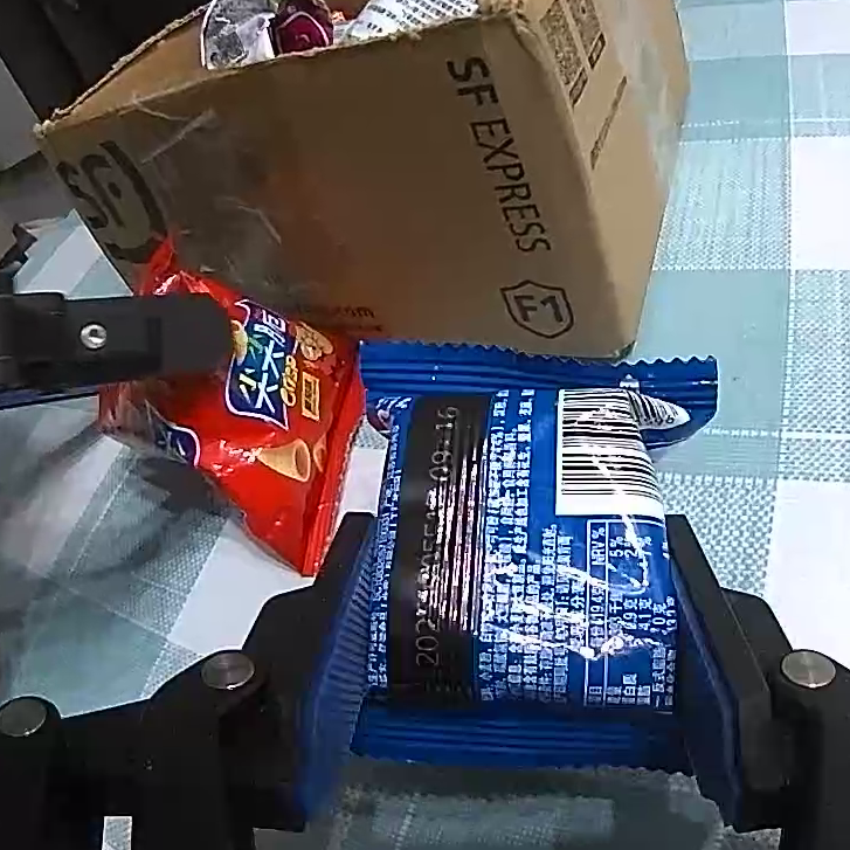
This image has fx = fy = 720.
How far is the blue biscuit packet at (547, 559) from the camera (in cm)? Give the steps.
Physical span ≈ 4.2 cm
Opposite edges: (376, 551), (669, 566)
Span in pixels = √((669 - 376)² + (566 - 551)²) = 293 px
Distance = focal length · physical span / span in pixels = 720 · 4.2 / 293 = 10.3 cm
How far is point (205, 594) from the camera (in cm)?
18.0
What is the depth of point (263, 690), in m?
0.069
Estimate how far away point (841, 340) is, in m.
0.175
